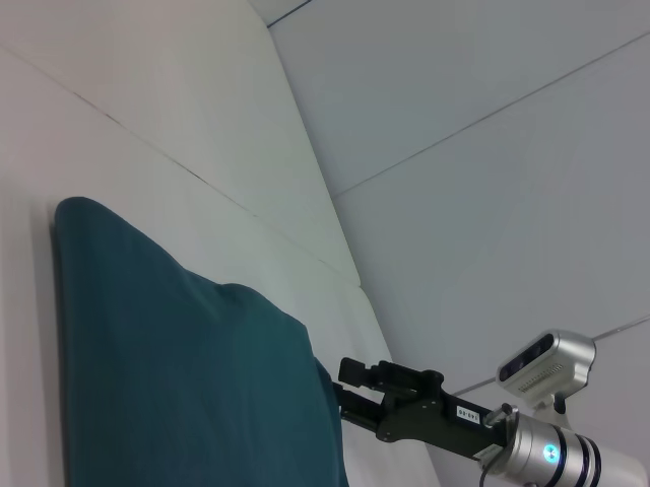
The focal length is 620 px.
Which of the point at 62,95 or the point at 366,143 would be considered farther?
the point at 366,143

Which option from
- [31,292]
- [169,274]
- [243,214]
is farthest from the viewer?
[243,214]

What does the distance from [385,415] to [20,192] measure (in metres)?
0.366

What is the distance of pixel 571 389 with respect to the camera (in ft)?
1.851

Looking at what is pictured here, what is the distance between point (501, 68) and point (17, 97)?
2.692 ft

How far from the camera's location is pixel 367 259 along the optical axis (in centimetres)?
101.9

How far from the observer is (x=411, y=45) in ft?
3.559

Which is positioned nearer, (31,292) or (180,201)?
(31,292)

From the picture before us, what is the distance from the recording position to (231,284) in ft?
1.636

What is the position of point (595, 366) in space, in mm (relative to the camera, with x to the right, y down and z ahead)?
(377, 162, 851)

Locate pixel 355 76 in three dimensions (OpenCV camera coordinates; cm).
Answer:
(6.7, -30.9, 111.5)

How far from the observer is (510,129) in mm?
982

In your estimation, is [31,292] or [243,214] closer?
[31,292]

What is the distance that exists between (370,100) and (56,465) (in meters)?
0.912

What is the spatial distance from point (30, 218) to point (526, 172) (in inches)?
30.89

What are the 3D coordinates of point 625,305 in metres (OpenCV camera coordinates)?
(0.419, 0.079, 0.854)

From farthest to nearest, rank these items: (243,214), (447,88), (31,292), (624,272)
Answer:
(447,88), (624,272), (243,214), (31,292)

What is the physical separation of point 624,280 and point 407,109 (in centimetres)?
43.8

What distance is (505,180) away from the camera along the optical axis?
3.165ft

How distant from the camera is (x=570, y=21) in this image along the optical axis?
98.6 centimetres

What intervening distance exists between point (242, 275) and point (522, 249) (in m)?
0.524

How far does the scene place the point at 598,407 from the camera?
836 millimetres

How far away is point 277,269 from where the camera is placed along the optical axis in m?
0.656
